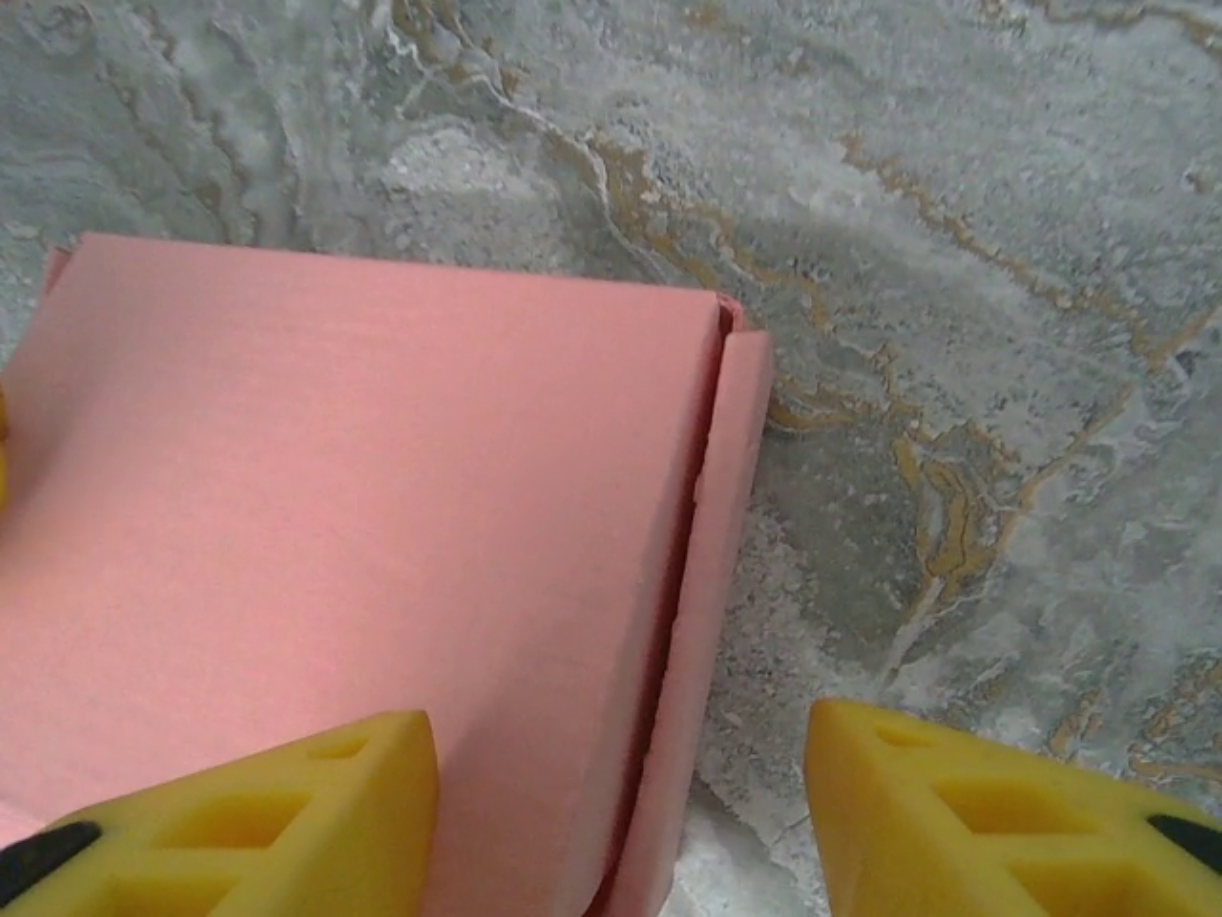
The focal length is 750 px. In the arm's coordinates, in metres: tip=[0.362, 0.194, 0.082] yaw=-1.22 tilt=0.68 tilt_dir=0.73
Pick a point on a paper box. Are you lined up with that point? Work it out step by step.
Paper box: pixel (325, 491)
Going straight down, the gripper lands at: (637, 731)
Offset right in the image ≈ -0.050 m
Offset up in the image ≈ 0.035 m
Image right, in the arm's axes = (cos(yaw), sin(yaw)) = (cos(-1.22), sin(-1.22)) = (0.344, -0.939)
Image up, in the arm's axes = (-sin(yaw), cos(yaw)) = (0.939, 0.344)
Move = offset right × image right + offset up × image up = -0.050 × (0.344, -0.939) + 0.035 × (0.939, 0.344) = (0.016, 0.059) m
Target = tip + move = (0.362, 0.194) + (0.016, 0.059) = (0.378, 0.253) m
Length of the move = √(0.016² + 0.059²) = 0.061 m
Lined up (within 0.02 m)? 0.061 ≥ 0.02, so no
